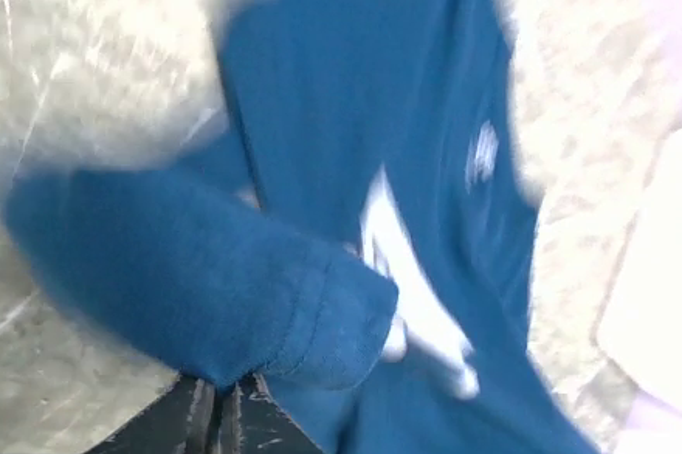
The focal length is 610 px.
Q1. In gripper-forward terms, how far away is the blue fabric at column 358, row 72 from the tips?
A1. Still 26.9 centimetres.

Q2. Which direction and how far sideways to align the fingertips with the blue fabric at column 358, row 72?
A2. Estimate: 7.0 centimetres right.

